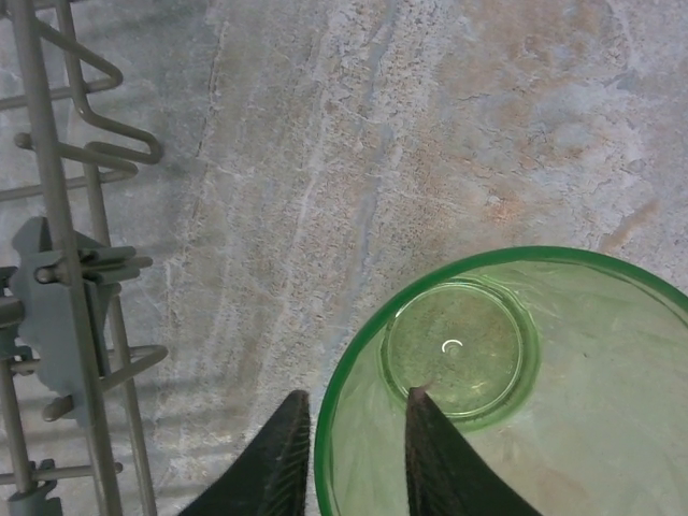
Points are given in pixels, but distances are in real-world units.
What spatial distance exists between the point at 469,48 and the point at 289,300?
0.122m

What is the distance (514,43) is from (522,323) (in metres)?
0.108

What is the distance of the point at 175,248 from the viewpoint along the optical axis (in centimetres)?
17.4

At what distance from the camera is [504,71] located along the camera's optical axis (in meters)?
0.162

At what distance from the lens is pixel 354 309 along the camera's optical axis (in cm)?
17.0

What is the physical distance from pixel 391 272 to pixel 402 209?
25mm

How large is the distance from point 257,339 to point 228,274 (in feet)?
0.096

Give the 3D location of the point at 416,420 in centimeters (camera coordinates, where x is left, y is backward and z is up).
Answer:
(-1.3, -7.7, -3.0)

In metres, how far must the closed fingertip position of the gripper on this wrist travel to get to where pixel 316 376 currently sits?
0.080

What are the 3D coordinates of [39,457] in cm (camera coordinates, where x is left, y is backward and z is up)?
(13.5, -18.2, -8.7)

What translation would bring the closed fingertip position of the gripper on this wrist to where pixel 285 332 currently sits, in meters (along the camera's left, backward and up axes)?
(0.028, -0.077, 0.004)

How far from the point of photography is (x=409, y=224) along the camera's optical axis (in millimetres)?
167

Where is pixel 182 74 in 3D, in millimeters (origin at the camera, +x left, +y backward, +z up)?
(68, -171, 75)

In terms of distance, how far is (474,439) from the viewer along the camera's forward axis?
0.551ft

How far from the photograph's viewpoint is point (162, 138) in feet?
0.567

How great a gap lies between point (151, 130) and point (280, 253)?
0.243ft

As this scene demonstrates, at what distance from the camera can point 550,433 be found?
0.170 metres

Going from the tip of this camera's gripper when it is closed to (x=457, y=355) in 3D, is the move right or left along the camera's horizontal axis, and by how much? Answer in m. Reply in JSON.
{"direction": "right", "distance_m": 0.041}

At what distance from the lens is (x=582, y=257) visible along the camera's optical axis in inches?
3.07

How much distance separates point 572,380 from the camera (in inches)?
6.48

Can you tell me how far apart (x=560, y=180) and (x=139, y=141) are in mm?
170

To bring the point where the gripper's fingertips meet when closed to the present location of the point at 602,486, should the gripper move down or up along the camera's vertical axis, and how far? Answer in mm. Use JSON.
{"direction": "down", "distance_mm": 59}
